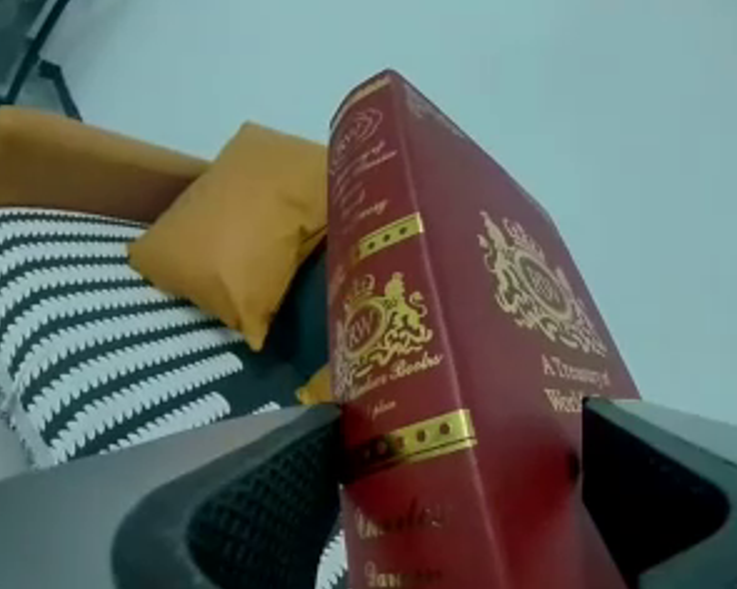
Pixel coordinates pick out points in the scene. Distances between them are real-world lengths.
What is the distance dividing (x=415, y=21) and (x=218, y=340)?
932 mm

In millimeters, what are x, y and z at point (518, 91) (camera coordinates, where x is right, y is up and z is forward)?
(351, 493, 773)

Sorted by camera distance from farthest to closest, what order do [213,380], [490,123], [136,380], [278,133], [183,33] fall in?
[183,33]
[278,133]
[490,123]
[213,380]
[136,380]

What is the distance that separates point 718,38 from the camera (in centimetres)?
53.5

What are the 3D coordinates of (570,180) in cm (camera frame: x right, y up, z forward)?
(46.3, 25.6, 75.6)

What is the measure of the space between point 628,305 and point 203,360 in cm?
90.6

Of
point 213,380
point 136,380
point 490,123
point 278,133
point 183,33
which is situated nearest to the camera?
point 136,380

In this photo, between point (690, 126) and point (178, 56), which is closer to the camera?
point (690, 126)

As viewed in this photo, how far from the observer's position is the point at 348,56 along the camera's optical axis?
942mm

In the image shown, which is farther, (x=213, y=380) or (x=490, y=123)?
(x=490, y=123)

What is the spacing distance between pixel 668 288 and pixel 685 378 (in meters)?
0.234

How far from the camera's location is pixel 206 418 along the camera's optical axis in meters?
0.638

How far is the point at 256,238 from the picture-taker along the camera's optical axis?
0.755m

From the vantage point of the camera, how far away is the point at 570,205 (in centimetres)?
76.4

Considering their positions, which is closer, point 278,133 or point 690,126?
point 690,126

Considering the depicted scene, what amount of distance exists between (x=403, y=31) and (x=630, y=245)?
82.6 cm

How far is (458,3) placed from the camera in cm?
79.9

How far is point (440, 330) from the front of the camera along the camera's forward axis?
10.4 cm

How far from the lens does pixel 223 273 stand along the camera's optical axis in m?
0.715

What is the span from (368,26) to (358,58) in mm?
105

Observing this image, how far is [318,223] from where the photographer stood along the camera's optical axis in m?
0.855

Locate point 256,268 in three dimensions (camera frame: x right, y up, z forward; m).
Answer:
(-0.218, 0.047, 0.742)

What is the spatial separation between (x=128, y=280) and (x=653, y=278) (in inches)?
44.39
